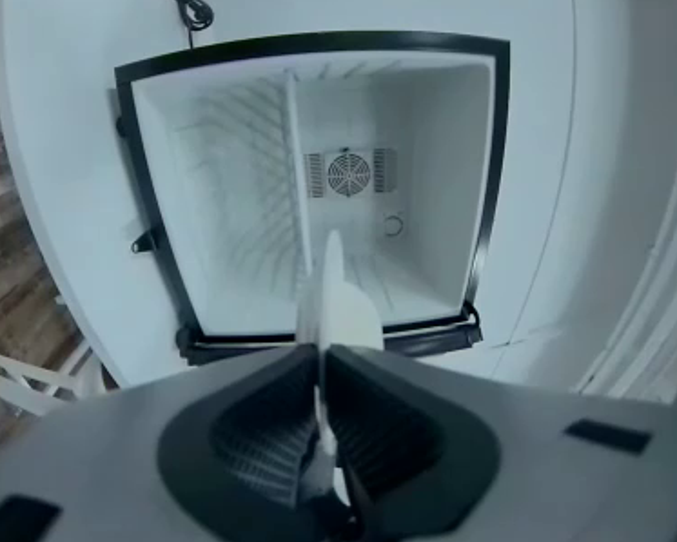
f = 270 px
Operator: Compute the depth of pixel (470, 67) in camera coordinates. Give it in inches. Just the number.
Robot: 10.0
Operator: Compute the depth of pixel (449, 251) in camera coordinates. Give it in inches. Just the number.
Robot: 16.8
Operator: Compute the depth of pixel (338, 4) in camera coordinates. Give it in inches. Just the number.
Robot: 16.7
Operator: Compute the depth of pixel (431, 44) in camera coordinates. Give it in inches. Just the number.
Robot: 8.5
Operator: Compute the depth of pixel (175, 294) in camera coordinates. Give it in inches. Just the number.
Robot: 15.8
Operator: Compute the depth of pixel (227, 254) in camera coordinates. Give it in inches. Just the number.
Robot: 20.0
